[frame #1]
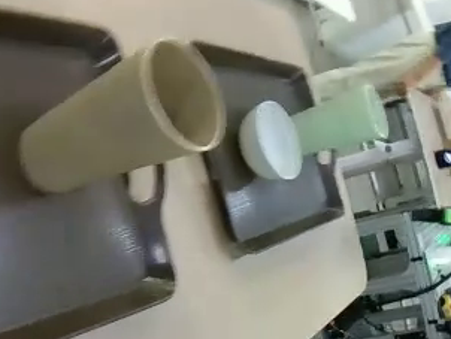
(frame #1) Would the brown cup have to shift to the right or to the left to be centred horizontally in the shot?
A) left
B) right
B)

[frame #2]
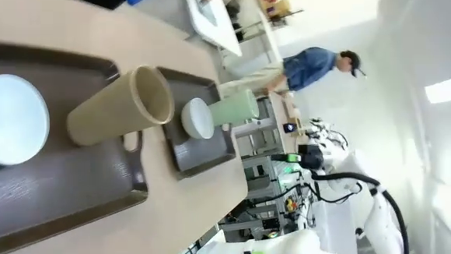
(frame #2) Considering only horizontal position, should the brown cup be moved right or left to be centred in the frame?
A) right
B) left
A)

